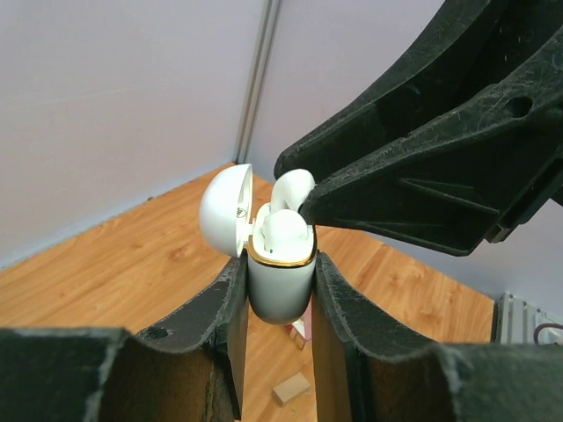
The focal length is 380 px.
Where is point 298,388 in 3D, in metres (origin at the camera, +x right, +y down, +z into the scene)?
(0.023, 0.241, 0.514)

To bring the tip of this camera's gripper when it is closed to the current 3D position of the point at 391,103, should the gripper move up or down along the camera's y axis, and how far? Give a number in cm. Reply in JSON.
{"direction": "up", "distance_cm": 6.3}

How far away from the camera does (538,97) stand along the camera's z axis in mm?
121

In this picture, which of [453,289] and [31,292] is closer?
[31,292]

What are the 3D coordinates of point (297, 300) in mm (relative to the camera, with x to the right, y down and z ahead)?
(5, 29, 122)

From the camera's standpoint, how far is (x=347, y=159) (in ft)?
0.536

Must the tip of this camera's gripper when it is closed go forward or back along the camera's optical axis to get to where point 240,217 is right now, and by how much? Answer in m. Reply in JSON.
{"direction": "back", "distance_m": 0.025}

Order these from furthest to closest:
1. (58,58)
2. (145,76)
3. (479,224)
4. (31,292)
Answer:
(145,76)
(31,292)
(58,58)
(479,224)

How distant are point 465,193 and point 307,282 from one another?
0.076 meters

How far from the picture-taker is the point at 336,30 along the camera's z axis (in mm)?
809

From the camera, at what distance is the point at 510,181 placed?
14.2 cm

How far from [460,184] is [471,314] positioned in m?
0.707

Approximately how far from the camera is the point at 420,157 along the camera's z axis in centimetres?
13.2

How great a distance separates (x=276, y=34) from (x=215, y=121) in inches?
9.67

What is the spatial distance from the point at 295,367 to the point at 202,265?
0.245 m

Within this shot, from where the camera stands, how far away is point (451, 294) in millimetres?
785

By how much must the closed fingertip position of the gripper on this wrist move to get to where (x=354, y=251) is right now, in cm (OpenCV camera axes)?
(16.0, 6.8, 67.8)

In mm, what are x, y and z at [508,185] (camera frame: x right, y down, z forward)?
(86, -10, 143)

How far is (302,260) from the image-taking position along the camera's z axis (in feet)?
0.384

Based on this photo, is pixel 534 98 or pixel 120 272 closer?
pixel 534 98

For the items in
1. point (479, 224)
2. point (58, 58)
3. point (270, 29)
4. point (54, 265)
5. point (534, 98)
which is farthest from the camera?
point (270, 29)

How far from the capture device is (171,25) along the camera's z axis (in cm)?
65.2

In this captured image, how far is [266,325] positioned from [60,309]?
29.9 centimetres

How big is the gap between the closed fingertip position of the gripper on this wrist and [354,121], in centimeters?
6.3

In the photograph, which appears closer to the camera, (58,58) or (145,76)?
(58,58)

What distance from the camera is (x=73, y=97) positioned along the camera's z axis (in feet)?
1.833

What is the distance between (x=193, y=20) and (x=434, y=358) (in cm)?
76.5
